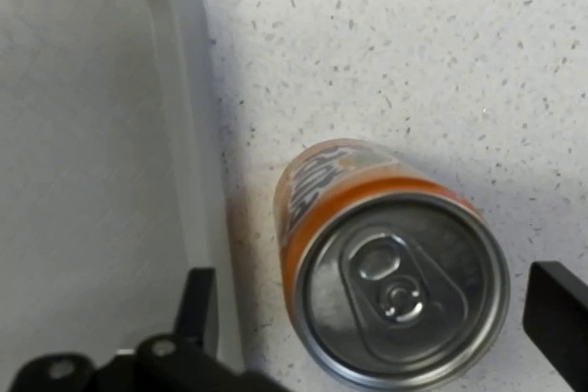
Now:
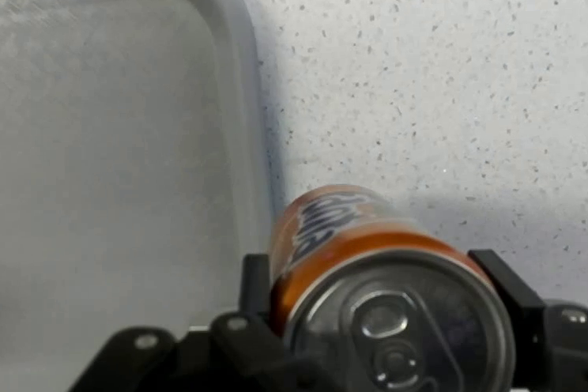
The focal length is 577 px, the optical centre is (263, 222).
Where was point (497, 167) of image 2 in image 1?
[511, 171]
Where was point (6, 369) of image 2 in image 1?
out of view
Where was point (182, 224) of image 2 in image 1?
[118, 249]
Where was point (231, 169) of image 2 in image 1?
[178, 178]
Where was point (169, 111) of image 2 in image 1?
[96, 104]
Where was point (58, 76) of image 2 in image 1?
out of view
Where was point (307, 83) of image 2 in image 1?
[273, 67]
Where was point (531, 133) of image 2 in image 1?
[553, 128]
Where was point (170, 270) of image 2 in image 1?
[104, 308]
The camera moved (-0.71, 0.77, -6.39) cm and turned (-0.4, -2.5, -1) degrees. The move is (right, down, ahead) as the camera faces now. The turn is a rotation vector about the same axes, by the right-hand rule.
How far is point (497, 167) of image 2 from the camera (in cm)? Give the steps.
In image 1: (511, 171)
Lens distortion: small
With the camera's turn undone = (511, 171) rotated by (0.4, 2.5, 1) degrees = (542, 171)
Disparity in x = 542 - 497 = 45 px
Pixels from centre = 542 - 263 = 279 px
Depth = (focal length · move right - pixels from centre · move ahead) / disparity = (577 · (-0.71) - 279 · (-6.39)) / 45 = (-409.67 - (-1782.81)) / 45 = 1373.14 / 45 = 30.5 cm
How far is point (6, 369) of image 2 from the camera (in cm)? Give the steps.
In image 1: out of view, so can't triangulate
Depth ≈ 33.5 cm
